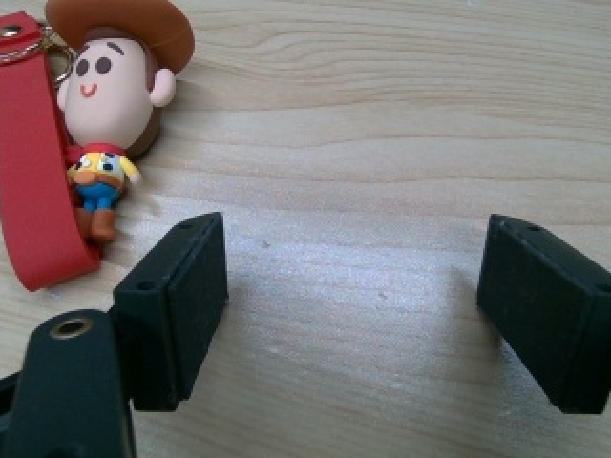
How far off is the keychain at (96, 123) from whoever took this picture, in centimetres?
It's 11.2 centimetres away.
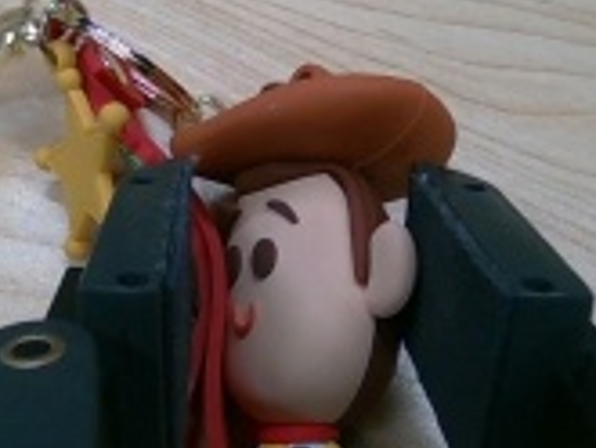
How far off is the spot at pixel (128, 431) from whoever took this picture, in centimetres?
It's 7.4 centimetres away.
